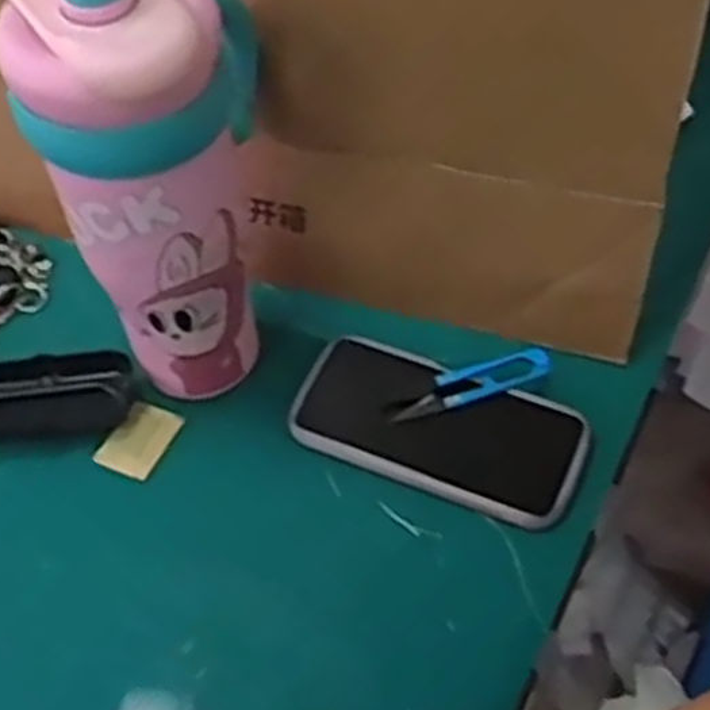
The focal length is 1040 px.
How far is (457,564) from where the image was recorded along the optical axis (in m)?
0.584

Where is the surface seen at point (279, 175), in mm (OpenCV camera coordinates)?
(-48, -115, 670)

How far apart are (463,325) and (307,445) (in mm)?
138

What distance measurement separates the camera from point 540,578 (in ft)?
1.893

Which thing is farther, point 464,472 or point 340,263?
point 340,263

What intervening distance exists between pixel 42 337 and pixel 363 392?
228 mm

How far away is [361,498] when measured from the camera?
2.003 feet

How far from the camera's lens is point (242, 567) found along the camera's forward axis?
587 mm

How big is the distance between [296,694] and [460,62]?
0.373 m

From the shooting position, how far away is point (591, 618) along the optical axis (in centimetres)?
132.1

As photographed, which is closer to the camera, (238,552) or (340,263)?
(238,552)

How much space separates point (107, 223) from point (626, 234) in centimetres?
30.0

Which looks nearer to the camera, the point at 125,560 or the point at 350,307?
the point at 125,560

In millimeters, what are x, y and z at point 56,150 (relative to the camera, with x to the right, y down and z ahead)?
(-139, -95, 490)

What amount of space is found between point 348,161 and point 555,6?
155mm

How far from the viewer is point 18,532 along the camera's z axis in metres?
0.613

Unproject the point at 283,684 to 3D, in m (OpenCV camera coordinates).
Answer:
(-0.038, 0.176, 0.546)

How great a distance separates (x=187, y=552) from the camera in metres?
0.592

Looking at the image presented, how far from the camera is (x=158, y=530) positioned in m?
0.603

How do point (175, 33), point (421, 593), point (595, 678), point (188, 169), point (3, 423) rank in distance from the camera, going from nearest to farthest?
1. point (175, 33)
2. point (188, 169)
3. point (421, 593)
4. point (3, 423)
5. point (595, 678)

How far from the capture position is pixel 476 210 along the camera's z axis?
63.9 centimetres

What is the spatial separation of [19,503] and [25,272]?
0.599 feet

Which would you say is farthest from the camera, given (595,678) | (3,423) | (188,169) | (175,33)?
(595,678)
